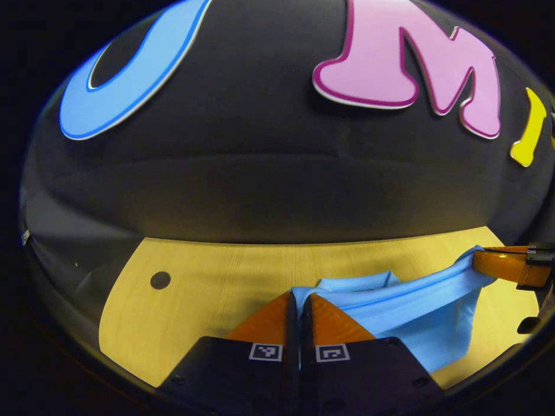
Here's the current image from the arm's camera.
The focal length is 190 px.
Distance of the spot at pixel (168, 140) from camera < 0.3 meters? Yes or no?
Yes.

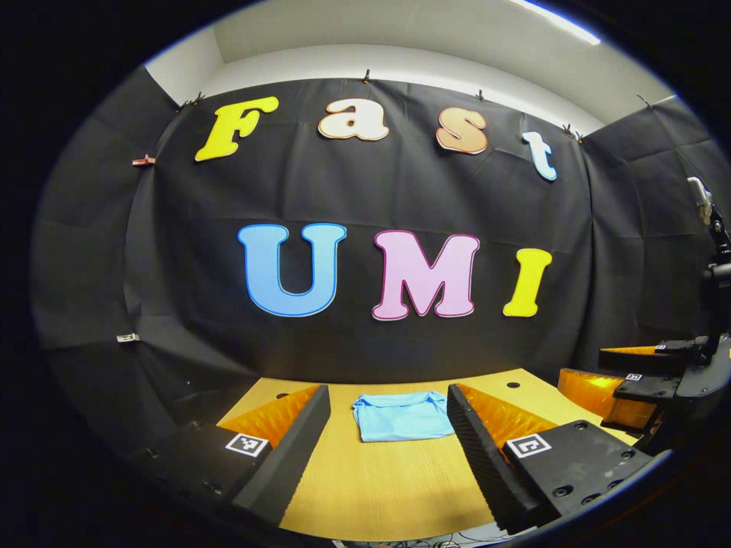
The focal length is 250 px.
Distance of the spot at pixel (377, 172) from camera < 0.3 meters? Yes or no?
No.

